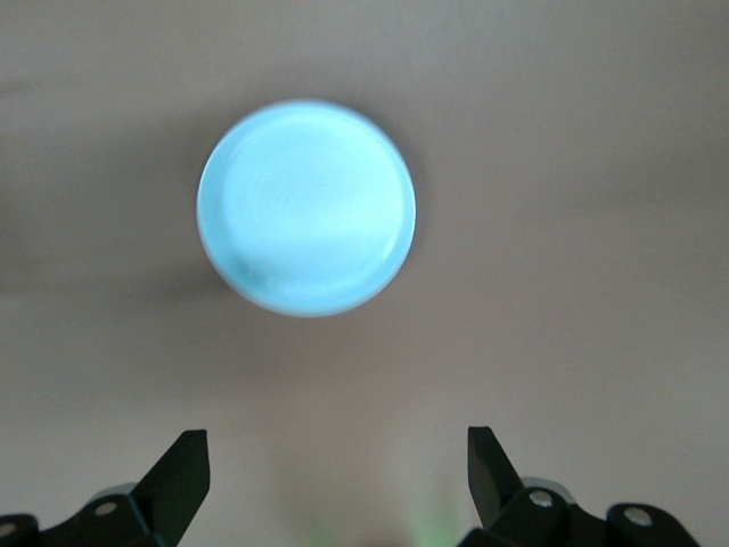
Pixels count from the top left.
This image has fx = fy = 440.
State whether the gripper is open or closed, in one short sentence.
The gripper is open, with its two fingers spread apart.
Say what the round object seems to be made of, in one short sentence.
It seems to be made of smooth plastic.
Please identify which of the plate at [306, 209] and the spot at [358, 505] is nearest the camera. Answer in a sentence.
Of the plate at [306, 209] and the spot at [358, 505], the one in front from the camera's view is the plate at [306, 209].
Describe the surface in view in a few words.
A plain, smooth greyish surface
